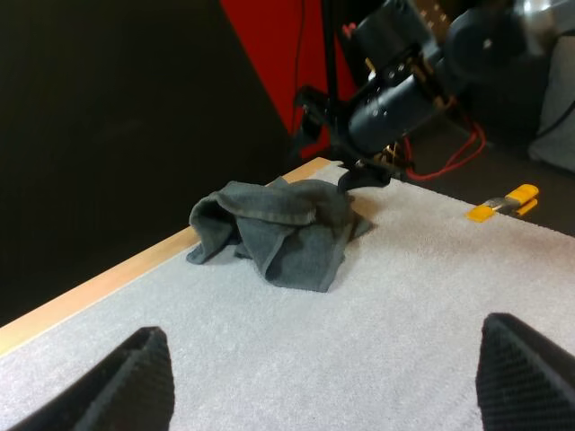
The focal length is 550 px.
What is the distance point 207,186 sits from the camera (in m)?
1.456

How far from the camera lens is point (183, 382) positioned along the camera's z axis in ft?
1.840

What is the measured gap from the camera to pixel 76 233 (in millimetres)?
1225

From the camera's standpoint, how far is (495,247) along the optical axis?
0.702 m

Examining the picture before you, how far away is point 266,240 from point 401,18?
33.5 centimetres

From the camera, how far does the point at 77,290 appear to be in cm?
72.6

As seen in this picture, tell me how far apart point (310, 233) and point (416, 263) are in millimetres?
145

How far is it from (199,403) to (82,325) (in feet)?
0.685

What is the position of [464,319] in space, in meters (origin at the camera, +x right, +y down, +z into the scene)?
(0.177, 0.102, 0.597)

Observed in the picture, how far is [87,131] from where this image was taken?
116.9 centimetres

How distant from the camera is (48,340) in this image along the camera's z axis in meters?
0.640

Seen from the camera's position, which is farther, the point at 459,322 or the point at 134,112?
the point at 134,112

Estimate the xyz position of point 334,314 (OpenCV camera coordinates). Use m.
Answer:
(0.039, 0.102, 0.625)

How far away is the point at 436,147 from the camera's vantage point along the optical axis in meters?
1.532

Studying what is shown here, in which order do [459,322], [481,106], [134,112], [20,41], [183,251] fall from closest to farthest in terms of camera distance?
[459,322], [183,251], [20,41], [134,112], [481,106]

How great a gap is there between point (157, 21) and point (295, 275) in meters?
0.793

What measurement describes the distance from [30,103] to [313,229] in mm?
678

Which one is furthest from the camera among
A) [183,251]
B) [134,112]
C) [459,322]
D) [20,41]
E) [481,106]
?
[481,106]

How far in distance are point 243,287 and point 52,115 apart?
67.0 cm

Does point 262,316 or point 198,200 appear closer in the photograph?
point 262,316

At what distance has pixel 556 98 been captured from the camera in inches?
50.99

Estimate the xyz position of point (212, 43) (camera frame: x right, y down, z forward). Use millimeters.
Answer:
(-213, -439, 1328)

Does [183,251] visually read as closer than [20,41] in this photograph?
Yes
